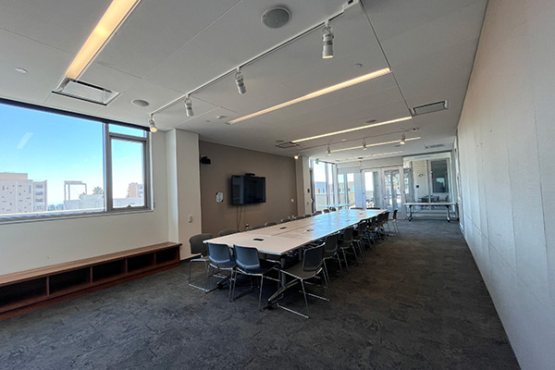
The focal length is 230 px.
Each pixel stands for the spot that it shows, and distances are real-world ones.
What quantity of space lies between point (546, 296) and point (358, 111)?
380cm

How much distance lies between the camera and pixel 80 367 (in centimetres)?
208

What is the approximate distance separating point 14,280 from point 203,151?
4.15 m

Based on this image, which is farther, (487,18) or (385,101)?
(385,101)

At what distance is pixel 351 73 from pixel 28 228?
5444 mm

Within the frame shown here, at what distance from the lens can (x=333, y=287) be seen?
3.57 m

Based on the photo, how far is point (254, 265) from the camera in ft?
10.1

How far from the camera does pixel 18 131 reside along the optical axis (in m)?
3.61

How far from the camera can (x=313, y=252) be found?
2.99 meters

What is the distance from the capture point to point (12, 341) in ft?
8.25

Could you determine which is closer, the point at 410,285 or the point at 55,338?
the point at 55,338

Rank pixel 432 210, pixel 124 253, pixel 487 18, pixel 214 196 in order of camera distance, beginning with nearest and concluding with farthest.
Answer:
pixel 487 18 < pixel 124 253 < pixel 214 196 < pixel 432 210

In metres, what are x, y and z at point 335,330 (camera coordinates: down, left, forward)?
(1.59, -0.63, 2.46)

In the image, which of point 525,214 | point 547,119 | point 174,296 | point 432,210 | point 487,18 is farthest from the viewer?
point 432,210

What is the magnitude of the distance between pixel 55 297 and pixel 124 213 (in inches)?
66.9

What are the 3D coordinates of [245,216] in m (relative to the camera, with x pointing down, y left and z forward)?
(1.03, 1.03, 7.28)

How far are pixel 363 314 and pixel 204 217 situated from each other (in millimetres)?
4565

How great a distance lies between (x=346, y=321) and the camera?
8.62 ft

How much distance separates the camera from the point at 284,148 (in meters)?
7.89

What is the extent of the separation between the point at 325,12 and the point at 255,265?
293 cm

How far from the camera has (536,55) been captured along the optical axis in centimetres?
123

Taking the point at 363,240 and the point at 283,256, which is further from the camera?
the point at 363,240

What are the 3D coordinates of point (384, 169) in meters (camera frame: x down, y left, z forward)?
(-0.79, -5.53, 11.65)
